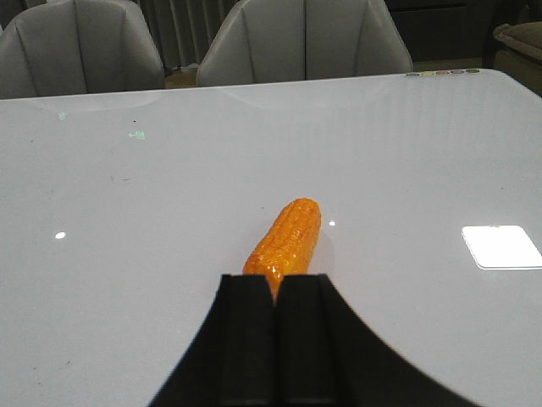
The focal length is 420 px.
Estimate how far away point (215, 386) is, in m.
0.072
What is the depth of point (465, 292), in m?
0.332
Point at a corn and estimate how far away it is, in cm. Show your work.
Pixel: (283, 253)
Opposite edges: (268, 230), (310, 260)
Span in pixels = sqrt((310 - 268)^2 + (260 - 230)^2) = 52 px
Physical span ≈ 4.3 cm
Distance from the camera = focal length * physical span / span in pixels = 420 * 4.3 / 52 = 34.7 cm
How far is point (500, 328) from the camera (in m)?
0.301
